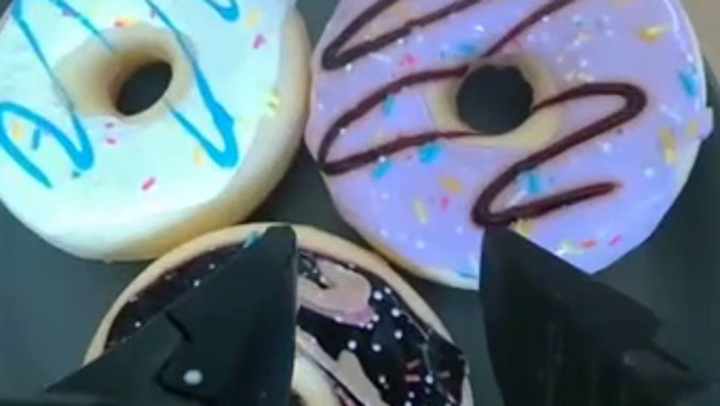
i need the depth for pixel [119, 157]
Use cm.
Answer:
13.8 centimeters
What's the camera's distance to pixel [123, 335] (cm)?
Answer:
12.6 centimeters
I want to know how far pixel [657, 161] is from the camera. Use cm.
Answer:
12.6 centimeters
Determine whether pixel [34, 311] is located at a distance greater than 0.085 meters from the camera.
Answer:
Yes
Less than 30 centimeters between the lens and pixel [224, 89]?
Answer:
Yes
